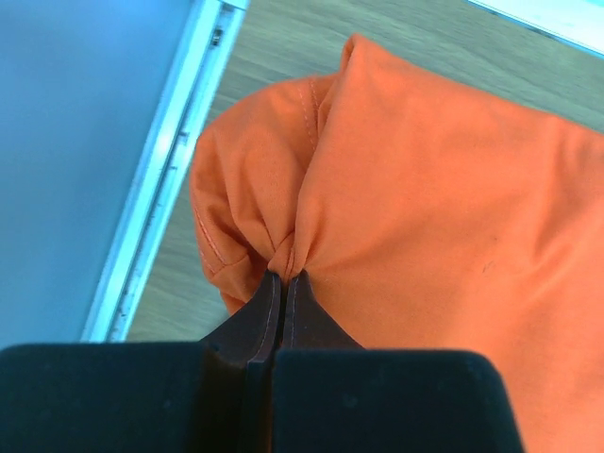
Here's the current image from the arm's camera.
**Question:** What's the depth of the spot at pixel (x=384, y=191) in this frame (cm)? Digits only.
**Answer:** 15.4

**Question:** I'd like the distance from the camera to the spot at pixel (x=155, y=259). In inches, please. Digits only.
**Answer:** 8.3

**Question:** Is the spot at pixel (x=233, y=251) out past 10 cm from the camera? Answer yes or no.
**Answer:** Yes

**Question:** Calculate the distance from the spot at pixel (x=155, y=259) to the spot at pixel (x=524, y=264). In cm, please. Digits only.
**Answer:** 19.2

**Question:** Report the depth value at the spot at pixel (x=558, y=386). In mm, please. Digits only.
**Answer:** 182

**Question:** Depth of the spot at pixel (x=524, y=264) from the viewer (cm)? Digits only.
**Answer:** 17.1

